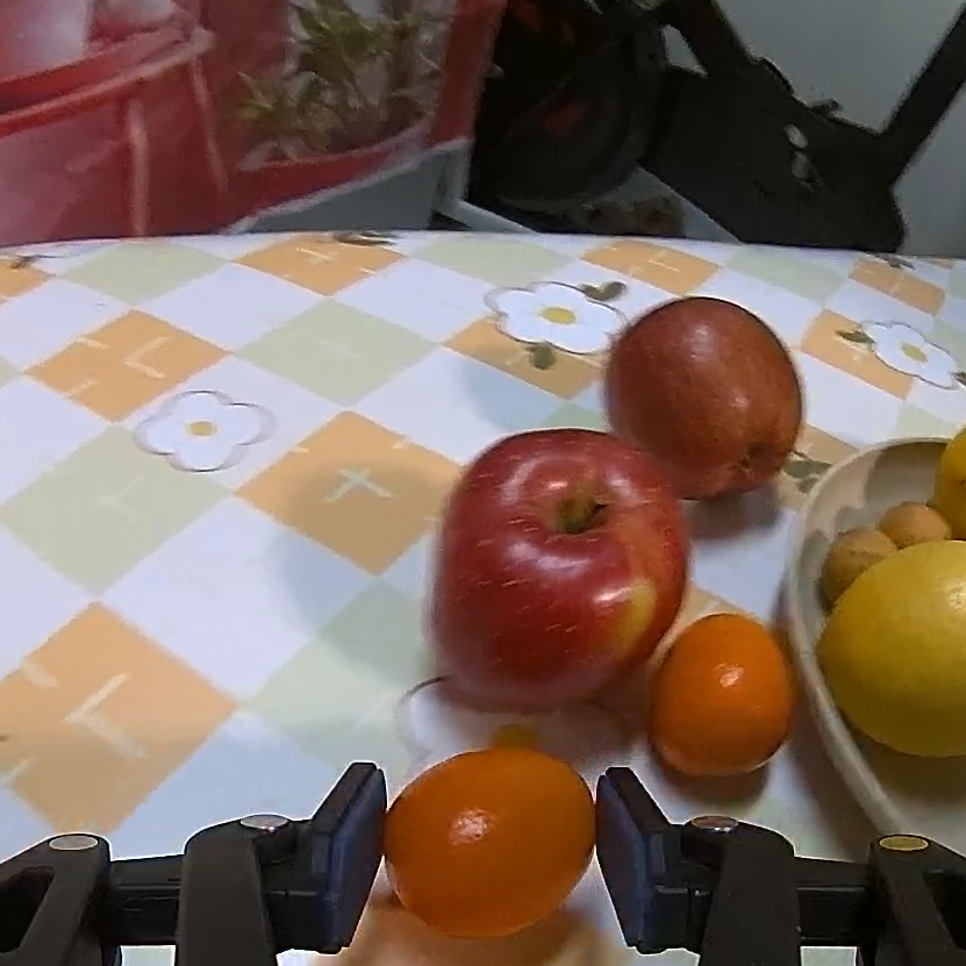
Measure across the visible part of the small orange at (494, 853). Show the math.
Actual span ~ 3.4 cm
Edge pixels: (470, 752), (514, 934)
Span in pixels = sqrt((514 - 470)**2 + (934 - 752)**2) = 187 px
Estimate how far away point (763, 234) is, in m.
1.16
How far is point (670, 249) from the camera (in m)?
0.41
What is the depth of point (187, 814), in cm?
18.6
